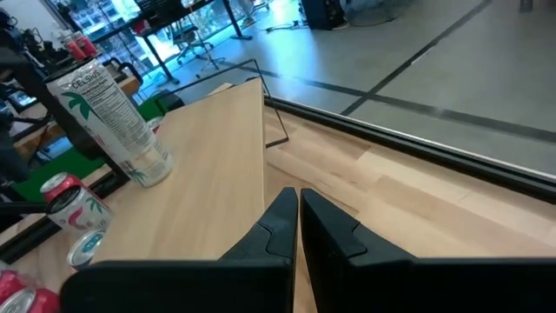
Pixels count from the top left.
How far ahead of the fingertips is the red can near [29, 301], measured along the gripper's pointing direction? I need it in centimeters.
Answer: Roughly 13.8 cm.
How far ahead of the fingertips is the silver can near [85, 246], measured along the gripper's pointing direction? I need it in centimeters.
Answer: Roughly 15.4 cm.
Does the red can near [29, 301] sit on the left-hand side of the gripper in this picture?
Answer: Yes
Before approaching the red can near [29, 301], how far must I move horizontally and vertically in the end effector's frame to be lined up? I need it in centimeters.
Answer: The sideways and vertical offset from the gripper's axis to the red can near [29, 301] is 28.6 cm to the left and 20.9 cm down.
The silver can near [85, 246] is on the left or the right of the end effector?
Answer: My answer: left.
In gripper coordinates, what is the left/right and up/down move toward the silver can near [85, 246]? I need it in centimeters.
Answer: It's 21.9 cm to the left and 14.7 cm down in the gripper's frame.
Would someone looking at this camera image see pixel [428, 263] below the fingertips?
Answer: Yes.
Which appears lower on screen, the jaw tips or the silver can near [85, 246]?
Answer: In the shot, the silver can near [85, 246] appears lower than the jaw tips.
